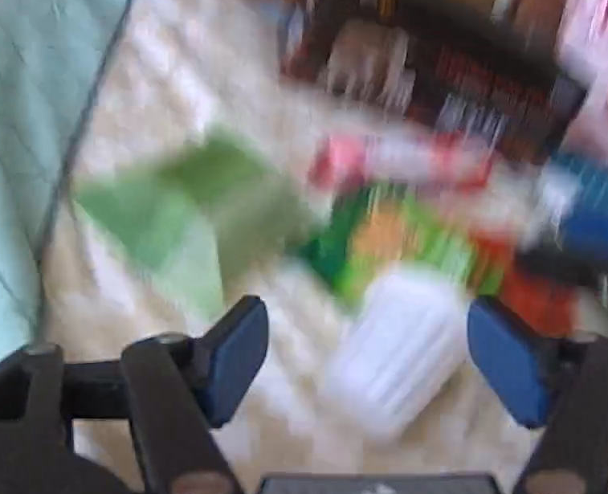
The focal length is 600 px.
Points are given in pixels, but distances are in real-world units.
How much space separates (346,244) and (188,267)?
0.207 ft

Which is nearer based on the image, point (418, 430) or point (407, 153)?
point (418, 430)

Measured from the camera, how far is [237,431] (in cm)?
16.5

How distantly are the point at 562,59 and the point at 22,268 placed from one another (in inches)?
13.72

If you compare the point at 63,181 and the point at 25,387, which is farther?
the point at 63,181

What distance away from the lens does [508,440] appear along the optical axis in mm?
204

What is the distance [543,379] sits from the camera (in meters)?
0.10

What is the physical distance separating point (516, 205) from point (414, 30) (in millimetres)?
125

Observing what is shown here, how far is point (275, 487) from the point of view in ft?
0.21

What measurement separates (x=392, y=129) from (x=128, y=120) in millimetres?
178

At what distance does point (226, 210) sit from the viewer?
20.2 cm

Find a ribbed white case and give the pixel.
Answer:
[396, 361]

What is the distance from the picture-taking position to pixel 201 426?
0.08 m

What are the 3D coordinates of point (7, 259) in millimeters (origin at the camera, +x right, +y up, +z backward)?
(-85, -6, -156)

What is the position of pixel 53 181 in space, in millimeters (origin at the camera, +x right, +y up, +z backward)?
(-91, 21, -203)

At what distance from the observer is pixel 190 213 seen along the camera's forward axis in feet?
0.64

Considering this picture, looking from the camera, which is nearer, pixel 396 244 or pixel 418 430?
pixel 418 430

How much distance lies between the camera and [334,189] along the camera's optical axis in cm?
26.6
